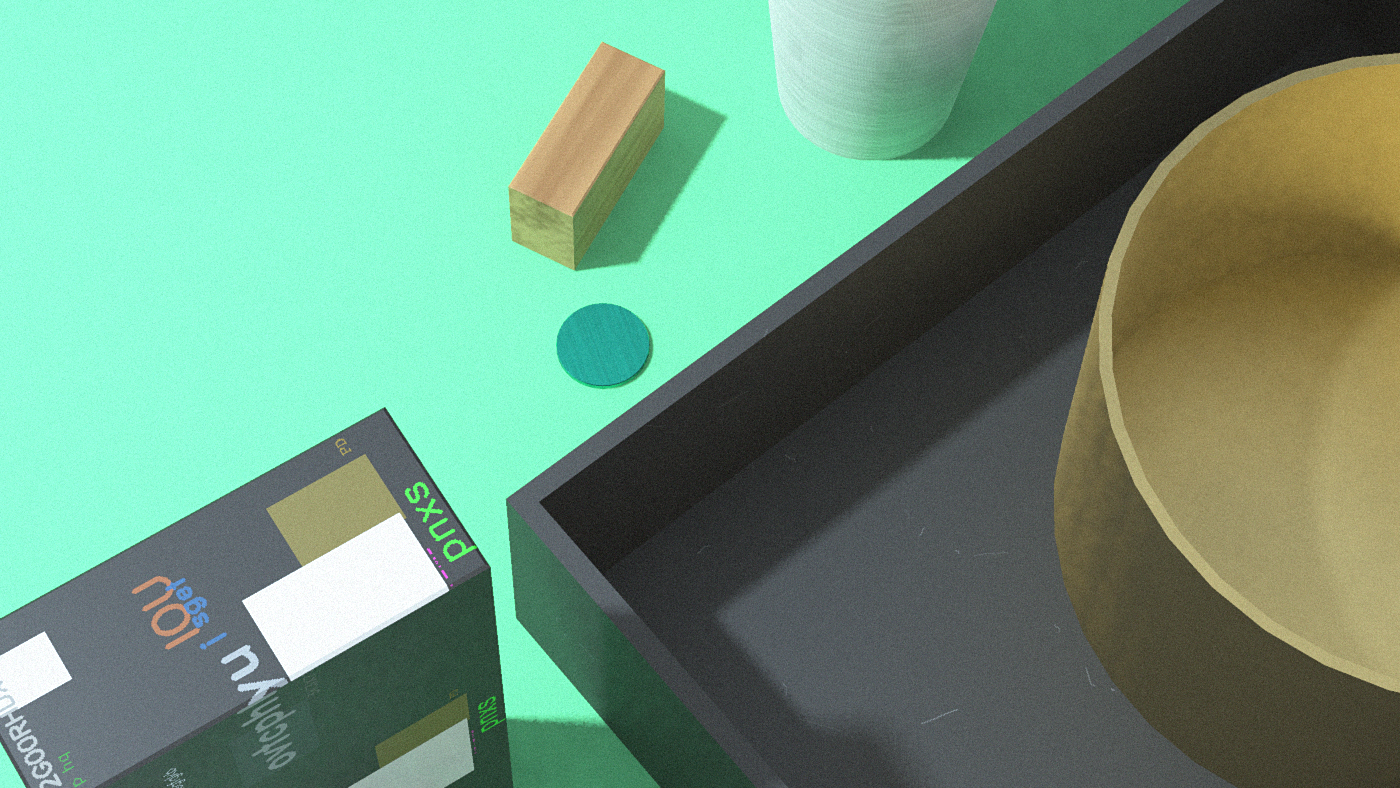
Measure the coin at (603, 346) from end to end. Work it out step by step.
Actual size ≈ 2.5 cm
Edges: (556, 346), (649, 346)
Size in pixels = 649 - 556 = 93 px
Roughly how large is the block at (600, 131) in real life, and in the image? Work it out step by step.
Actual size ≈ 6.0 cm
Edges: (528, 248), (645, 61)
Size in pixels = √((645 - 528)² + (248 - 61)²) = 221 px
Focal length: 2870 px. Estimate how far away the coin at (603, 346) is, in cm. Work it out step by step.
Depth = focal length × actual size / size in pixels = 2870 × 2.5 / 93 = 77.2 cm
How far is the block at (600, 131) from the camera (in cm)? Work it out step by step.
Depth = focal length × actual size / size in pixels = 2870 × 6.0 / 221 = 77.9 cm
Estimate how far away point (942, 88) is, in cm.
76.8
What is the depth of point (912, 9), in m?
0.714
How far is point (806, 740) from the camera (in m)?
0.719
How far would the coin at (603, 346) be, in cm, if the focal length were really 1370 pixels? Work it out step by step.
Depth = focal length × actual size / size in pixels = 1370 × 2.5 / 93 = 36.8 cm
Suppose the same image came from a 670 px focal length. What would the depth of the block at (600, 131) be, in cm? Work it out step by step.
Depth = focal length × actual size / size in pixels = 670 × 6.0 / 221 = 18.2 cm
